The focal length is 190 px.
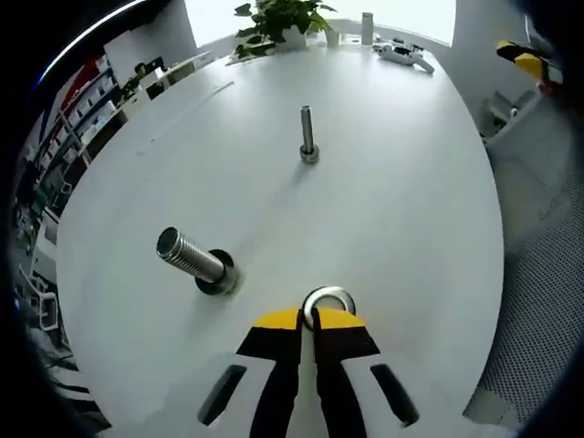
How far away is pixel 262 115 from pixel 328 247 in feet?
0.74

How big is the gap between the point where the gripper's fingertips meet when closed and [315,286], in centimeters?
1.4

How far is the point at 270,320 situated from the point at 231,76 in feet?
2.07

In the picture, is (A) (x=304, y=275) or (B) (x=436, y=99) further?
(B) (x=436, y=99)

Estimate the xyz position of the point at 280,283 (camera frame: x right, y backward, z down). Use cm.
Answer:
(-1.7, -13.5, 4.4)

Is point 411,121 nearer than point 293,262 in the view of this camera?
No

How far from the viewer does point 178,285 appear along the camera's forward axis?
0.453 feet

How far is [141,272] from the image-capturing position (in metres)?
0.15

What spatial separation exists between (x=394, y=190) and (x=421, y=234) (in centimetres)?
4.9

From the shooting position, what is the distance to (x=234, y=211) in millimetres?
170

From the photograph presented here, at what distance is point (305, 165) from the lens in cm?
19.0

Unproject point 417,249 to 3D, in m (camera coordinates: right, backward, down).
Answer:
(0.092, -0.136, 0.022)

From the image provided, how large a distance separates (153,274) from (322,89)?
373 mm

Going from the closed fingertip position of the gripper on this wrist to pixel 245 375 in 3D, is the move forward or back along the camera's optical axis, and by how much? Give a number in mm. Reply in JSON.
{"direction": "back", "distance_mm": 77}

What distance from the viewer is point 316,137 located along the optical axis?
8.38 inches

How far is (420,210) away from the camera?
15.3cm

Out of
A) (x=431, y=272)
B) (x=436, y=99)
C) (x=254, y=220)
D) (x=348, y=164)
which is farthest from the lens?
(x=436, y=99)

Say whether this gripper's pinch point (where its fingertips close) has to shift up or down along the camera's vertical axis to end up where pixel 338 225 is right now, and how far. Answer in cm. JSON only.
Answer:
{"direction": "up", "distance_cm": 4.8}

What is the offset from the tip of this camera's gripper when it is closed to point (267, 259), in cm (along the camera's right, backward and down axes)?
(-2.5, -2.0, -2.2)

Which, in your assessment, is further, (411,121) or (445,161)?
(411,121)

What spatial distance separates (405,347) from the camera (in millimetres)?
101

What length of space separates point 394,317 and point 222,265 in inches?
5.02

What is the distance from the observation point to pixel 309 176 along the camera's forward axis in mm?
182

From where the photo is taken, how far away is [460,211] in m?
0.15

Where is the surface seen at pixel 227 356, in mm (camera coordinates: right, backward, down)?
(-56, -109, 98)

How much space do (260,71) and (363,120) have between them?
0.39 meters

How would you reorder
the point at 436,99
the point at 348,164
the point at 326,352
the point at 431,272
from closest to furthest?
the point at 326,352 → the point at 431,272 → the point at 348,164 → the point at 436,99
